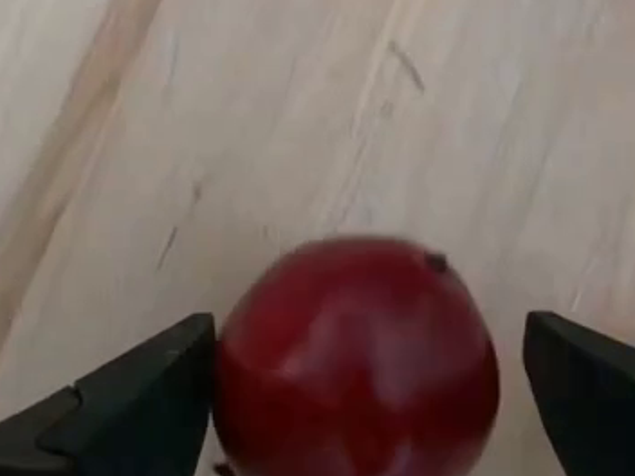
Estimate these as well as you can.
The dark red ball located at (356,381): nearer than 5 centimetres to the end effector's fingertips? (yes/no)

yes

